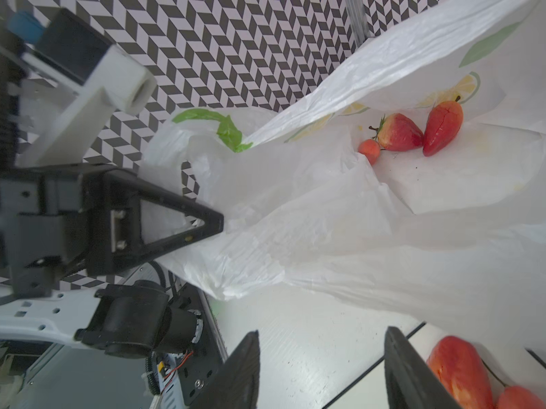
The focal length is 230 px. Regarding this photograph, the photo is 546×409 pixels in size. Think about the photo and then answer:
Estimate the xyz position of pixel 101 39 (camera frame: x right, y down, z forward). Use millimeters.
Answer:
(-100, -92, 154)

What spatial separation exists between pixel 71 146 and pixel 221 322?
0.31 m

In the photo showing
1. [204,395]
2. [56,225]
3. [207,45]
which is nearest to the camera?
[204,395]

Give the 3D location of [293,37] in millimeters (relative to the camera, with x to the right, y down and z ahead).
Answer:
(58, -404, 597)

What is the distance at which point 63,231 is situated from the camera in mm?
141

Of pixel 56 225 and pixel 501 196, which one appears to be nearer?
pixel 56 225

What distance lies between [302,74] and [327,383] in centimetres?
67.0

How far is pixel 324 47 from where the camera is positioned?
64.3cm

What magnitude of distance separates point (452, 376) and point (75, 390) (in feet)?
2.19

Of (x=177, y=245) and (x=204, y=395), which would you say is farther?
(x=177, y=245)

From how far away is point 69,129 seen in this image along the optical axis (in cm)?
15.7

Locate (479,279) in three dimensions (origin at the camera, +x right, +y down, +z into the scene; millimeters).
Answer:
(226, 77, 220)

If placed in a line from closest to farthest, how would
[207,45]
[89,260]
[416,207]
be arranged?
[89,260], [416,207], [207,45]

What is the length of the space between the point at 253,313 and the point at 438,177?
0.33 m

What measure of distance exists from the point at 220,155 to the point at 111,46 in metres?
0.09

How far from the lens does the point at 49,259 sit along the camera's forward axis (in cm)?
14.7

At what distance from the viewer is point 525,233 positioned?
21.5 cm

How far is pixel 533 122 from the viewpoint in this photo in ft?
0.86

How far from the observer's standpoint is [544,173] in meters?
0.23

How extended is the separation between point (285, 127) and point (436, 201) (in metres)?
0.25

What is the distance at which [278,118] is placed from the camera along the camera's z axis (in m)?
0.17

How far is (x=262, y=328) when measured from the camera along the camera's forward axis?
338mm

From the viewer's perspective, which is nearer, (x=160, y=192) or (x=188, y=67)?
(x=160, y=192)
